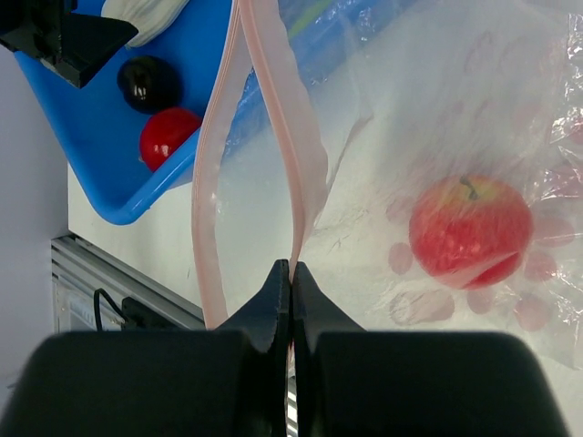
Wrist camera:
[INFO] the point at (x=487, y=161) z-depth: 11.1 inches
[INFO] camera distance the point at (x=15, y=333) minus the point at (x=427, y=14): 14.4 inches
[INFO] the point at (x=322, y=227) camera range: 13.9 inches
